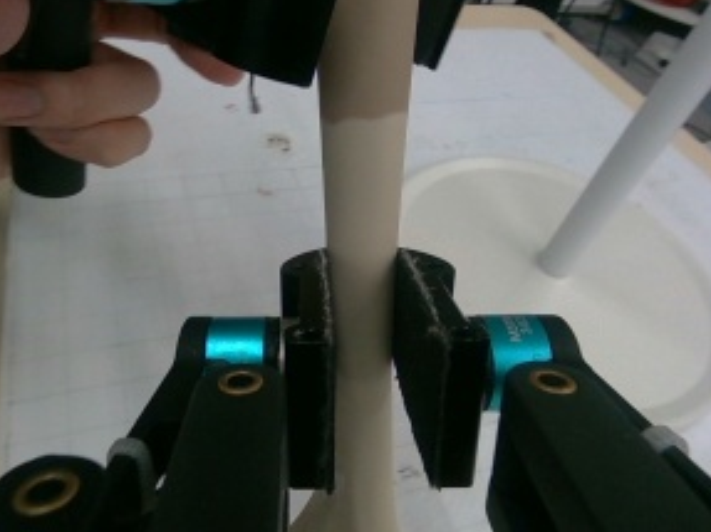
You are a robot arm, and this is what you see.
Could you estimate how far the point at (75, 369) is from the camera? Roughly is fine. It's roughly 23cm from the lens.
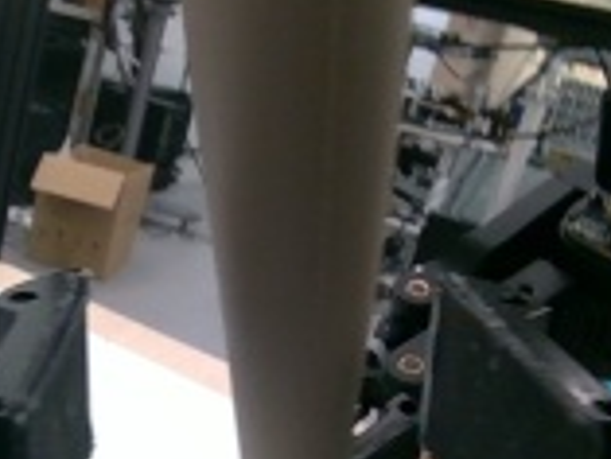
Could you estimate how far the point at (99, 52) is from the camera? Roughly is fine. It's roughly 383cm from the lens.
